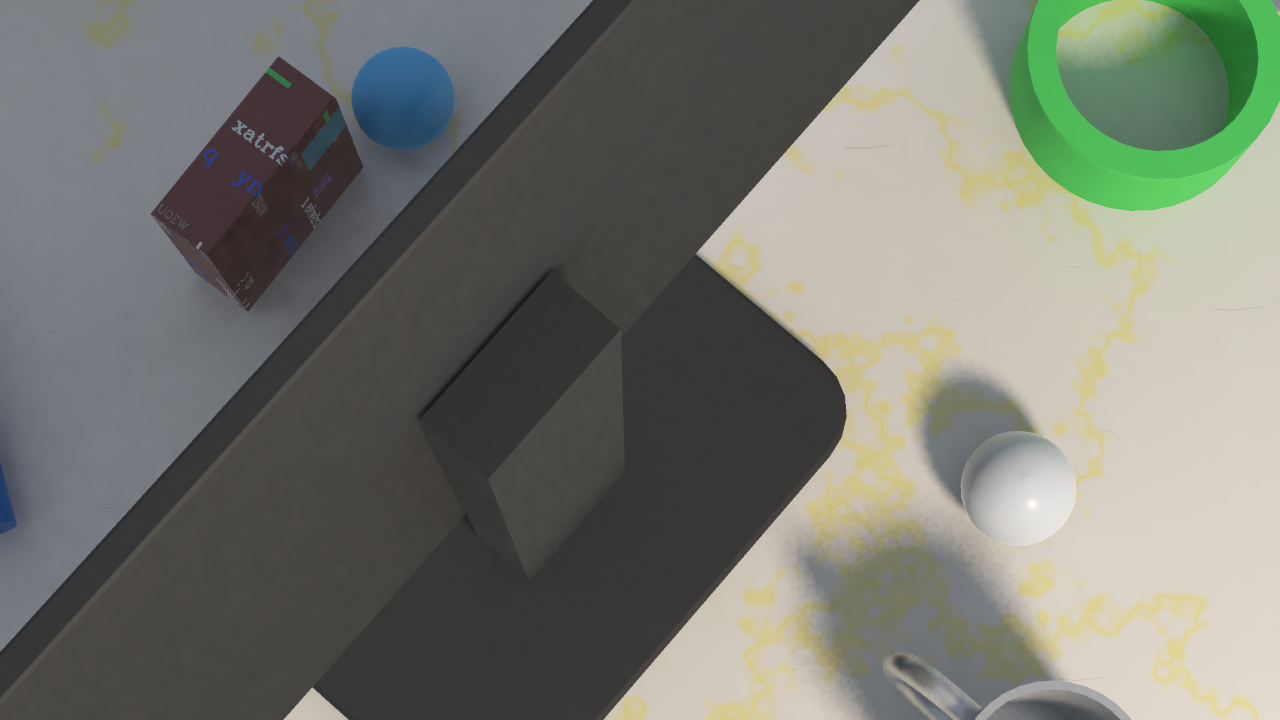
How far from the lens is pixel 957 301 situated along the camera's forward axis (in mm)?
986

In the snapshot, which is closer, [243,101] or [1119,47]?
[243,101]

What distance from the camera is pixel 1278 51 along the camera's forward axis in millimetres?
956

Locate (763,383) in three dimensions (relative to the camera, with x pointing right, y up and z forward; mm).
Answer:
(47, -9, 970)

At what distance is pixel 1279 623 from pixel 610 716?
256mm

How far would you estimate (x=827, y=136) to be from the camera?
99.9cm

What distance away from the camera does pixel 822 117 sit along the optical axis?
3.282 feet

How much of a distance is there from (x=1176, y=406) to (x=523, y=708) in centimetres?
27.6

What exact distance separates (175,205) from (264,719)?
18.5cm

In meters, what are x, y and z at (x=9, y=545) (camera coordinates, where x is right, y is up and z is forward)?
(-0.240, -0.071, 0.968)

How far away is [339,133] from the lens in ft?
3.071

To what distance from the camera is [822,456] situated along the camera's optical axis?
965mm

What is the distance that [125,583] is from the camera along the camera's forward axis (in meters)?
0.554

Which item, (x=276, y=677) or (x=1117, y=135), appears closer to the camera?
(x=276, y=677)

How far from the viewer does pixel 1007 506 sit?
93.1 centimetres

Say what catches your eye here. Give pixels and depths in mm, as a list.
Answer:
- ball [403, 98]: 961 mm
- box [261, 184]: 897 mm

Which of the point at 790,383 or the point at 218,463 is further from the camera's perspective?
the point at 790,383

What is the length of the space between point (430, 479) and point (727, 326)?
219 mm
